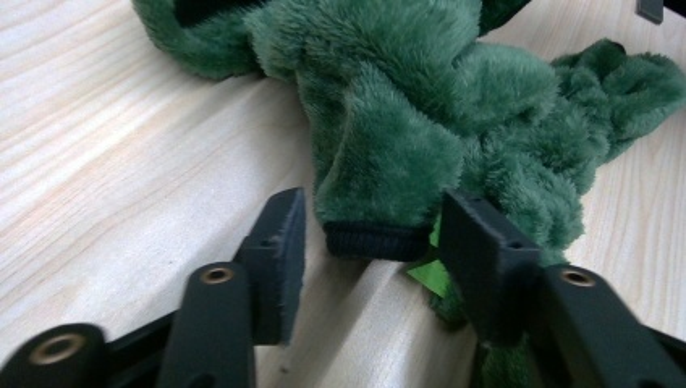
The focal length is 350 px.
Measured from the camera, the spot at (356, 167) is 94 mm away.
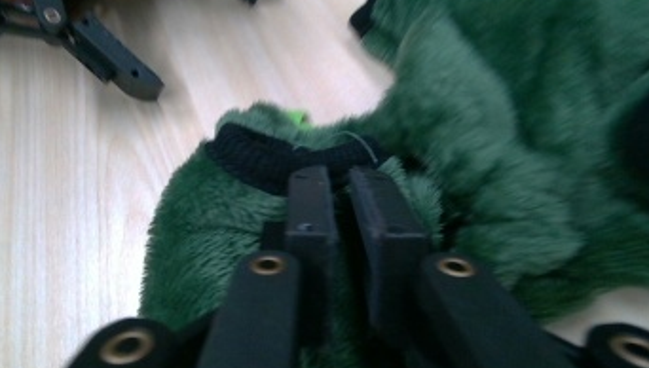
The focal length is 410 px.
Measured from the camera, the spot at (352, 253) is 91 mm away.
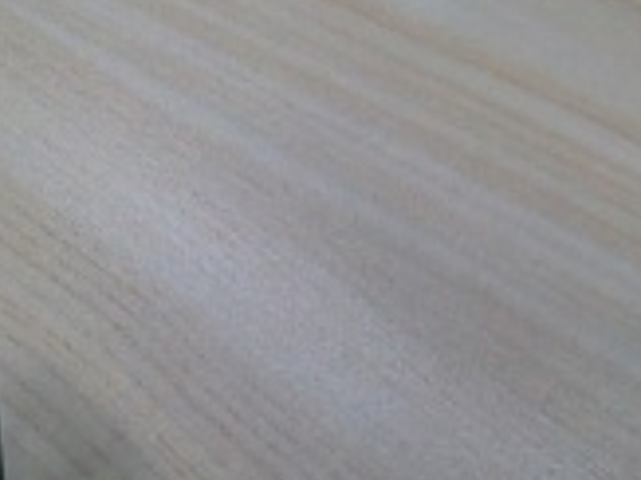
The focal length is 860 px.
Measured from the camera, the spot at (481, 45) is 138 mm away.
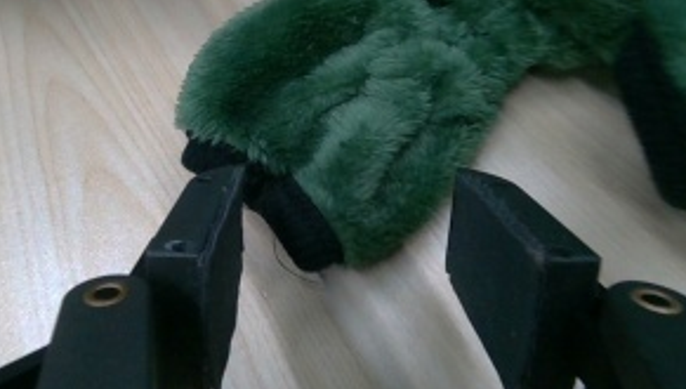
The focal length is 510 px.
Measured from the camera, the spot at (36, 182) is 144 mm away.
